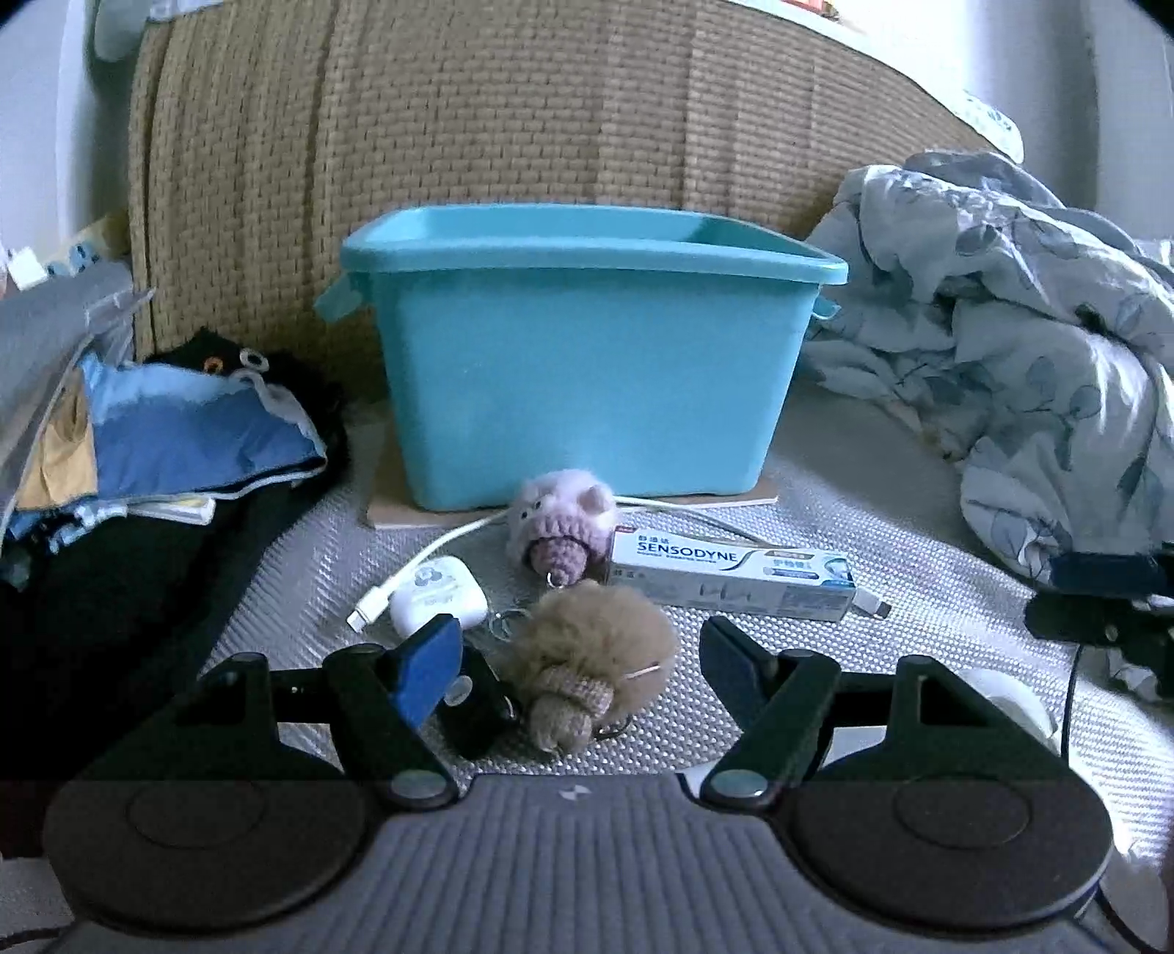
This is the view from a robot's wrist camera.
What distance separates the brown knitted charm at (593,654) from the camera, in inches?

roughly 7.3 inches

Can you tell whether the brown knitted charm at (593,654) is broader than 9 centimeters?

no

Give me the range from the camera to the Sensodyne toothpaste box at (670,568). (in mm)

roughly 244 millimeters

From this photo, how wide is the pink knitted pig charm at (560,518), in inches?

roughly 2.1 inches

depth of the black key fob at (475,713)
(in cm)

roughly 17.9 centimeters

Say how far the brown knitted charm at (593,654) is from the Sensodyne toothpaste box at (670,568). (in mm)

roughly 73 millimeters

